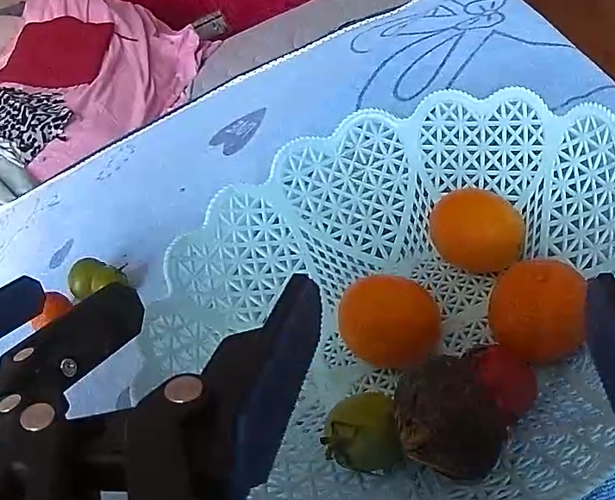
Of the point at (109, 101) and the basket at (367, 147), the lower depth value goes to the basket at (367, 147).
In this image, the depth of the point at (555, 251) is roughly 0.212 m.
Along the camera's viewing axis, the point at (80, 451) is 0.081 m out.
